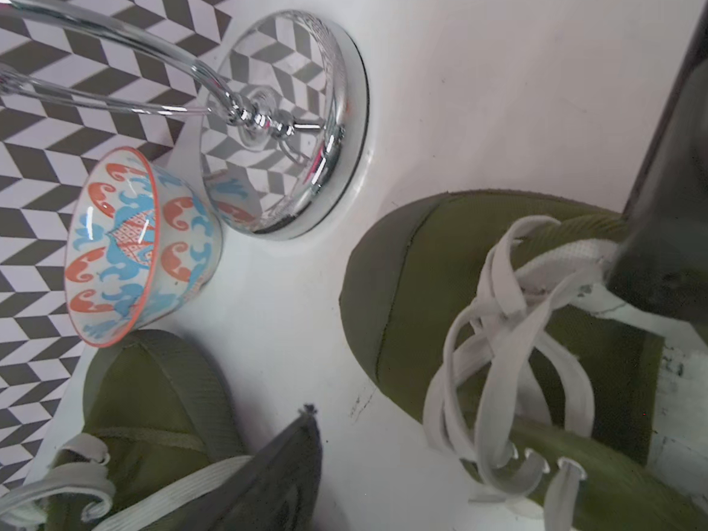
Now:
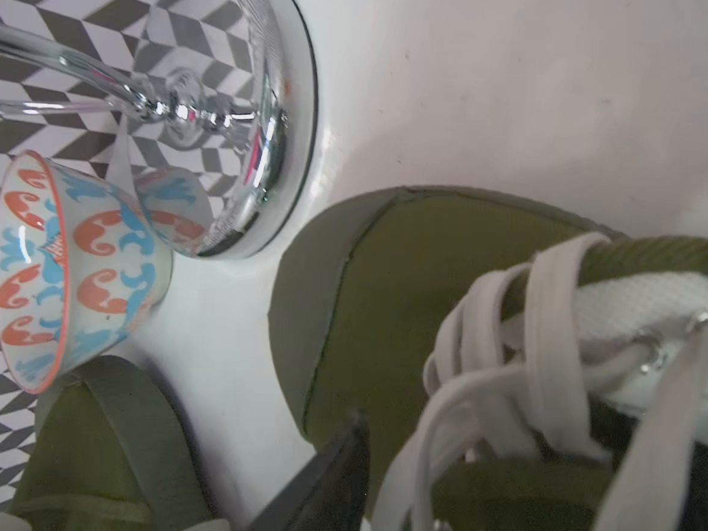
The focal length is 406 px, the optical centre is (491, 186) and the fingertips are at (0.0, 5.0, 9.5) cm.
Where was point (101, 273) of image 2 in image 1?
[178, 244]
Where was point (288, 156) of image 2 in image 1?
[340, 161]
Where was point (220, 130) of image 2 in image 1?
[283, 137]
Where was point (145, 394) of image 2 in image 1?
[192, 357]
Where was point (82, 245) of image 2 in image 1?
[168, 219]
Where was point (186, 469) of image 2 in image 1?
[228, 415]
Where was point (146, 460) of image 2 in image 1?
[197, 405]
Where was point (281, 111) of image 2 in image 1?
[341, 124]
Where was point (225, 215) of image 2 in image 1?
[281, 205]
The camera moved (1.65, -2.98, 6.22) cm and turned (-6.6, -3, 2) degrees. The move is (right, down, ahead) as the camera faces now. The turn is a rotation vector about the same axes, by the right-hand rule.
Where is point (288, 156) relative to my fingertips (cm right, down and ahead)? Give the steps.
Match in image 1: (340, 161)
Lens distortion: small
With the camera's turn undone = (340, 161) rotated by (6.6, 3, -2) degrees = (360, 119)
Disparity in x = 360 - 288 = 72 px
Pixels from centre = 360 - 491 = -131 px
Depth = (focal length × move right - pixels from centre × move ahead) / disparity = (406 × 1.65 - (-131) × 6.22) / 72 = (669.9 - (-814.82)) / 72 = 1484.72 / 72 = 20.6 cm
Right of the camera = (x - centre x) × depth / focal length = (288 - 491) × 20.6 / 406 = -10.3 cm
Down from the camera = (y - centre y) × depth / focal length = (156 - 186) × 20.6 / 406 = -1.5 cm
Offset = (right, down, depth) - fingertips = (-10.3, -1.5, 20.6) - (0.0, 5.0, 9.5) = (-10.3, -6.5, 11.1) cm
If I closed now, would that point be between the fingertips? no
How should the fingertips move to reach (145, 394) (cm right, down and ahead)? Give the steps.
Match in image 1: (192, 357)
Lens distortion: small
With the camera's turn undone = (192, 357) rotated by (6.6, 3, -2) degrees = (240, 308)
Disparity in x = 240 - 145 = 95 px
Pixels from centre = 240 - 491 = -251 px
Depth = (focal length × move right - pixels from centre × move ahead) / disparity = (406 × 1.65 - (-251) × 6.22) / 95 = (669.9 - (-1561.22)) / 95 = 2231.12 / 95 = 23.5 cm
Right of the camera ≈ -20.2 cm
Down from the camera ≈ 11.3 cm
Offset = (right, down, depth) - fingertips = (-20.2, 11.3, 23.5) - (0.0, 5.0, 9.5) = (-20.2, 6.3, 14.0) cm
If I closed now, would that point be between the fingertips? no
